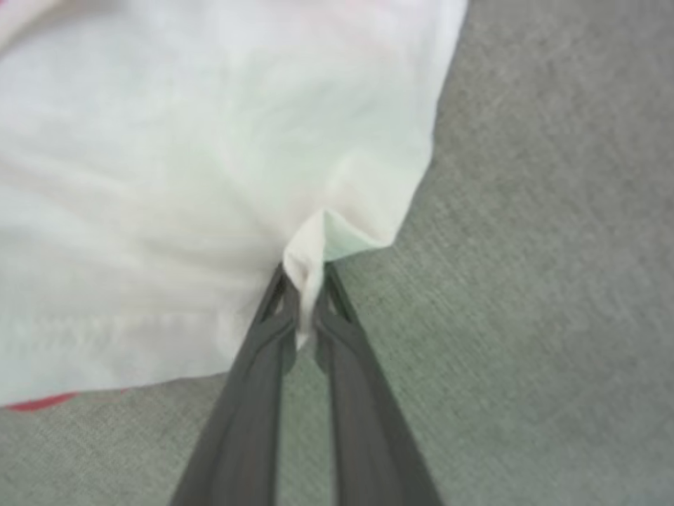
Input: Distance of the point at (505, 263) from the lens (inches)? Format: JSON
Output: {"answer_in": 4.1}
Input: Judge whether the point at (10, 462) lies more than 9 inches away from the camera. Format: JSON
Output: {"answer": false}
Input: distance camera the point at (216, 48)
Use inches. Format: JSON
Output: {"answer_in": 3.3}
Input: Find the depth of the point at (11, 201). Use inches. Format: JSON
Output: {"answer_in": 3.4}
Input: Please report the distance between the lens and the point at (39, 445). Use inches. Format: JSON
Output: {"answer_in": 4.1}
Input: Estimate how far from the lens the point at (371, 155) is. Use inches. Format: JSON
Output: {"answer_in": 3.7}
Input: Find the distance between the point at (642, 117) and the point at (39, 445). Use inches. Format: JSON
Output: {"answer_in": 8.5}
